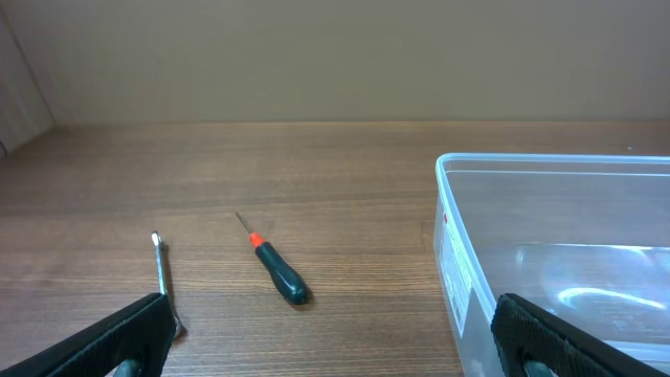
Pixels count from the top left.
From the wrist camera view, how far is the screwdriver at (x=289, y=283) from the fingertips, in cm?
20.6
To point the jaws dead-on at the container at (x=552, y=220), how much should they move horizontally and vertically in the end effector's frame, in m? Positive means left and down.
(-0.211, 0.099)
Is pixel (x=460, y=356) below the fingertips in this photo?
yes
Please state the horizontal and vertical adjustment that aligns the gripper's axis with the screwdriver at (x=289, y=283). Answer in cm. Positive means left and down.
(3.9, 12.9)
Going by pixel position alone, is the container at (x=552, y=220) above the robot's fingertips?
yes
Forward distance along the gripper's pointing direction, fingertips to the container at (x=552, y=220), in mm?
211
